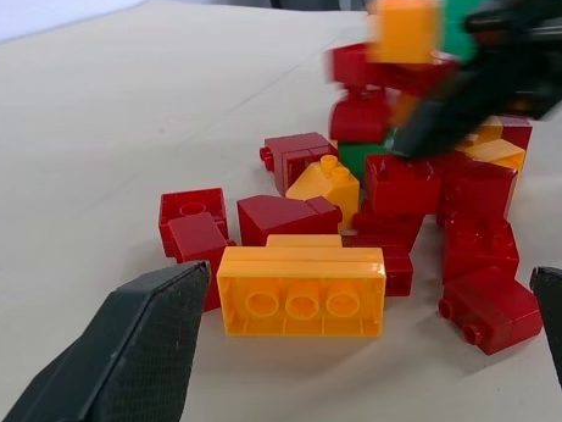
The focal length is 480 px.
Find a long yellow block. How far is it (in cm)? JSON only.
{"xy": [301, 290], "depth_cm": 15.7}
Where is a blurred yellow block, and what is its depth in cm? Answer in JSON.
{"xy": [406, 23], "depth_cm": 19.4}
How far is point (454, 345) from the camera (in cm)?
17.2
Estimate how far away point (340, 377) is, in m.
0.159
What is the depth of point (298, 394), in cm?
15.1
